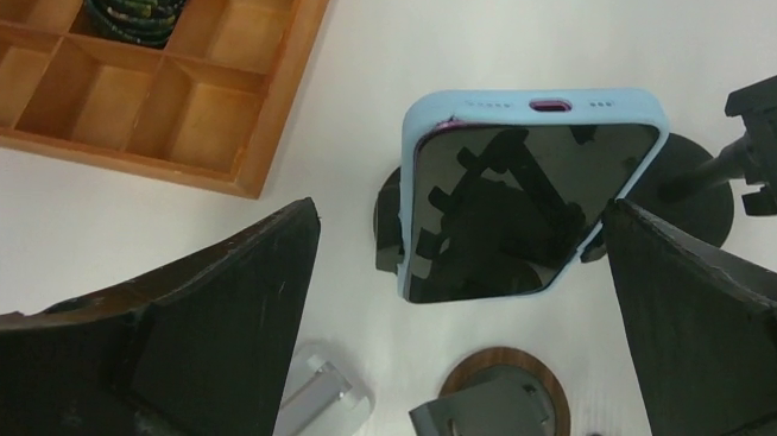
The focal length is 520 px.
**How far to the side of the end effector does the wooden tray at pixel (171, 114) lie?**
Left: 9.3 inches

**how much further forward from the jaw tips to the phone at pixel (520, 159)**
Approximately 0.3 inches

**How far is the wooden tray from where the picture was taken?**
Approximately 16.3 inches

